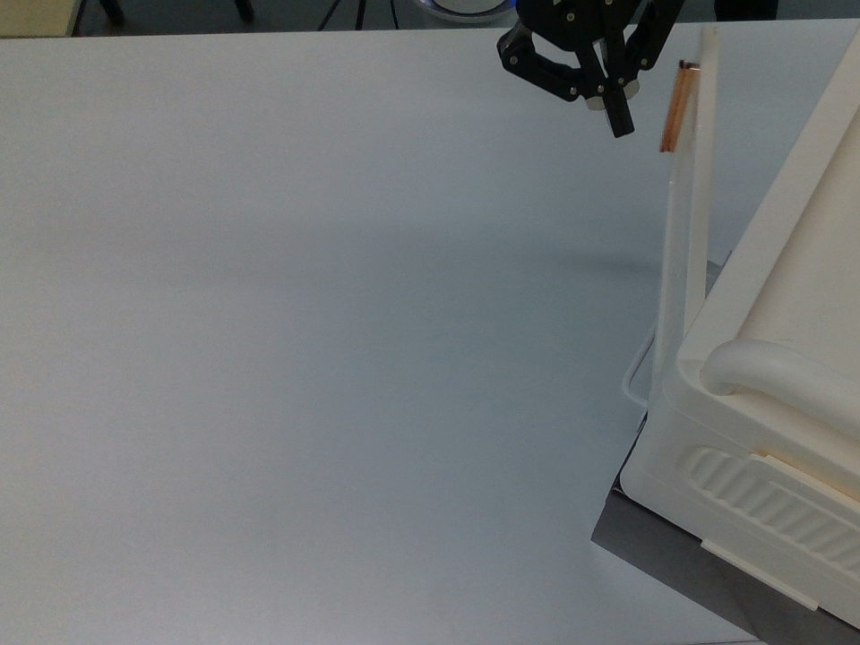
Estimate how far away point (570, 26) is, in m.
0.50
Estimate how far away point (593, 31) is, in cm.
51.1
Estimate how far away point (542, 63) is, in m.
0.52
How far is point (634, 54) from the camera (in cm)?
53.4
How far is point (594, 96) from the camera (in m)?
0.54
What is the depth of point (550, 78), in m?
0.53
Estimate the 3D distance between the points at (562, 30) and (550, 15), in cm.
1.3
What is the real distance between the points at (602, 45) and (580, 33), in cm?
3.0
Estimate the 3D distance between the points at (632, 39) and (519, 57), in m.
0.08
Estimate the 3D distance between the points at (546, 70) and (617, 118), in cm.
6.6
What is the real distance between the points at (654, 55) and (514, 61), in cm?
9.4
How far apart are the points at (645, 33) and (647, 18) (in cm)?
1.1
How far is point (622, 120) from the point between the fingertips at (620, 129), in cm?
1.8
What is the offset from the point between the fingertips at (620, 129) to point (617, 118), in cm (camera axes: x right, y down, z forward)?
-0.4, -0.3, -1.7
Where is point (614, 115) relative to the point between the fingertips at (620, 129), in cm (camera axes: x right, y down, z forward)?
-0.7, -0.5, -2.2
